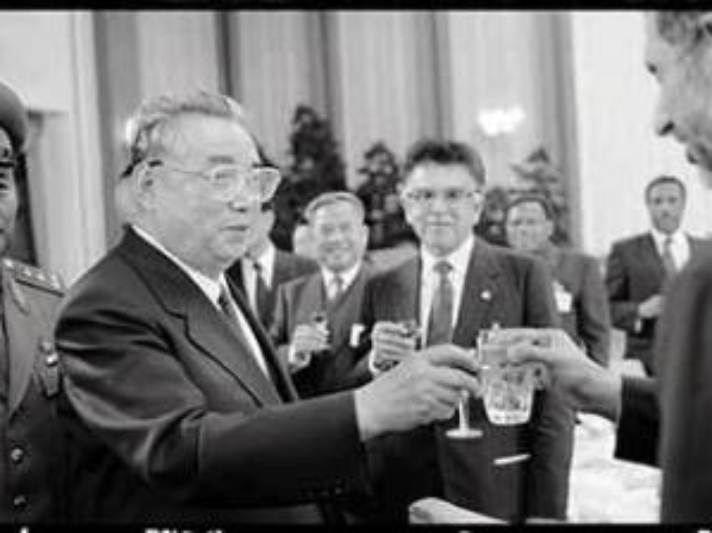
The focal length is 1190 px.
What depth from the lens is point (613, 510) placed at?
320 cm

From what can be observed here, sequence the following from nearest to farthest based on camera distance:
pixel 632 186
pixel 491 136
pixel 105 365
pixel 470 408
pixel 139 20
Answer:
pixel 105 365, pixel 470 408, pixel 632 186, pixel 139 20, pixel 491 136

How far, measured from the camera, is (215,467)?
159 cm

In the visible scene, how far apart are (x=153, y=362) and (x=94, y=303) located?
0.12m

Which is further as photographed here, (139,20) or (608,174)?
(139,20)

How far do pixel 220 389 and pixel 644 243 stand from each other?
156 inches

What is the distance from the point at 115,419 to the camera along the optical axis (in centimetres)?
163

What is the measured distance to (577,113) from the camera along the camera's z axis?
29.2ft

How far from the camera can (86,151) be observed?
6.36 meters

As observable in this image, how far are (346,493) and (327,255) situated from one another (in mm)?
2975

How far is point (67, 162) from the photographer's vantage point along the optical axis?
6.10m

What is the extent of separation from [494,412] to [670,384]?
1024 mm

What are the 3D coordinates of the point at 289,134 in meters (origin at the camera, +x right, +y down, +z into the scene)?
(-0.59, -1.17, 10.55)

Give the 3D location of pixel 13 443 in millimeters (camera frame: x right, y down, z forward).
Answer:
(-513, 266, 1792)

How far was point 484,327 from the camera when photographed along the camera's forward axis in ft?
9.86

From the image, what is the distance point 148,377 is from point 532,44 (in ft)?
28.2

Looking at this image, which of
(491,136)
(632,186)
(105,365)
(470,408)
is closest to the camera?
(105,365)

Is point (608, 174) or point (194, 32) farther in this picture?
point (194, 32)

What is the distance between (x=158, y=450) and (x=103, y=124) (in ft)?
20.6

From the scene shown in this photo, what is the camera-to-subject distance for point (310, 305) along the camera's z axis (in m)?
4.11

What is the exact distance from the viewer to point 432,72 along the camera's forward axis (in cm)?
1006

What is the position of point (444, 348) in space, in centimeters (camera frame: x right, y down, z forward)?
(12, 11, 165)

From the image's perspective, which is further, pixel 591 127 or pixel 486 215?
pixel 486 215
